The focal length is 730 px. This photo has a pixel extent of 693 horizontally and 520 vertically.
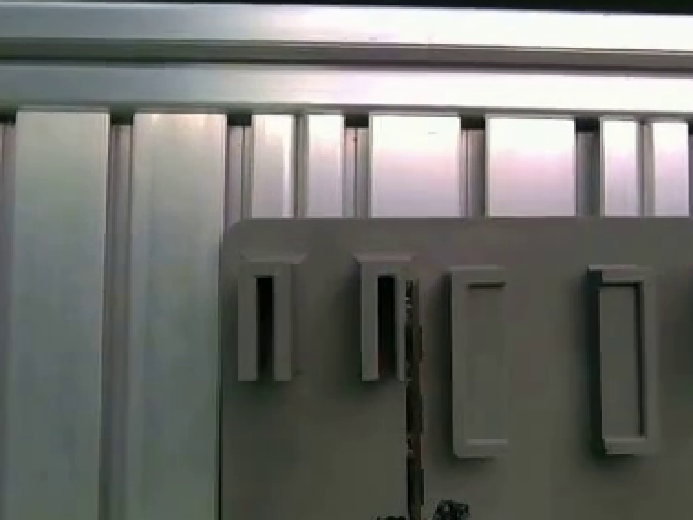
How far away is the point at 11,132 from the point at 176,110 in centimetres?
5.7

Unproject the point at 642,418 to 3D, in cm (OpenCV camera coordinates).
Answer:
(9.3, 5.0, 22.6)

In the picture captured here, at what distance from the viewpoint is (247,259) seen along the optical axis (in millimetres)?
239

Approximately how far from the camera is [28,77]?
0.245 meters

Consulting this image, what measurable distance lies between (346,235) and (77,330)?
94mm

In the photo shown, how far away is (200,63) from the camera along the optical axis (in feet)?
0.815

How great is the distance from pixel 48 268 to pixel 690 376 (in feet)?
0.710

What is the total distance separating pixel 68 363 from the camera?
9.53 inches

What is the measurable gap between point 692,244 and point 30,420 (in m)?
0.228

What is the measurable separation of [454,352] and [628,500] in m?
0.078

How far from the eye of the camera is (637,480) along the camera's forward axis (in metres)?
0.236

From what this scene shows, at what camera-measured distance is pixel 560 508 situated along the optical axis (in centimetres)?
23.6

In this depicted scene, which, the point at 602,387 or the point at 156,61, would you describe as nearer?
the point at 602,387

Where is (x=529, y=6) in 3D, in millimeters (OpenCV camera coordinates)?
(277, -384, 1079)

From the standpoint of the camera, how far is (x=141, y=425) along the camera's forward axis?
0.792 feet

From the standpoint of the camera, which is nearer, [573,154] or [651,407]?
[651,407]

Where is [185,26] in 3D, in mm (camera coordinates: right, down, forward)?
(-55, -79, 245)

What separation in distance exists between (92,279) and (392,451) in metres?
0.114

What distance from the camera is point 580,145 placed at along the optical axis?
249 millimetres

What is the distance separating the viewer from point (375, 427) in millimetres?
237

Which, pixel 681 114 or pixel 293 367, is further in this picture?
pixel 681 114
